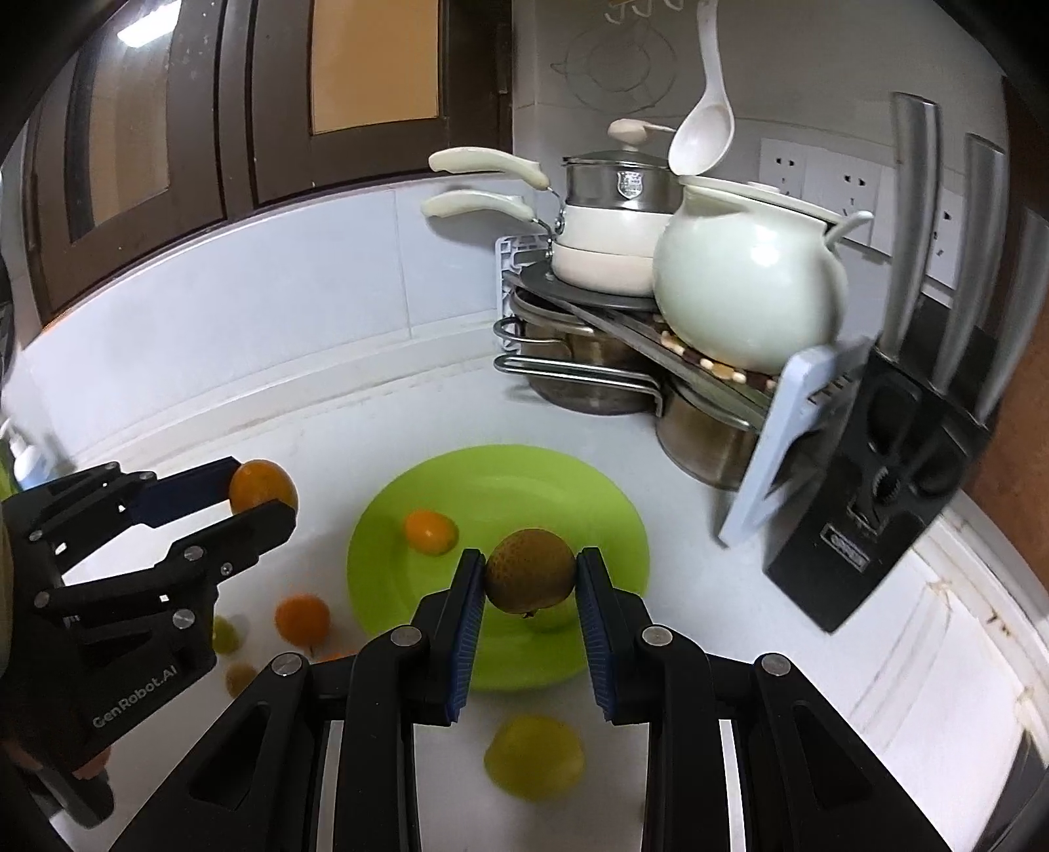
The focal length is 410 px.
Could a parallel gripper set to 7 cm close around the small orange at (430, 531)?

Yes.

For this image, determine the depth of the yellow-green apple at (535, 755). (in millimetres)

149 mm.

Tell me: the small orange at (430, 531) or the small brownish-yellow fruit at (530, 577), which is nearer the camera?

The small brownish-yellow fruit.

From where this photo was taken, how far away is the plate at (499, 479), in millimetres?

347 mm.

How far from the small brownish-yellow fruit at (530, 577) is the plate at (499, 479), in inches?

9.6 in.

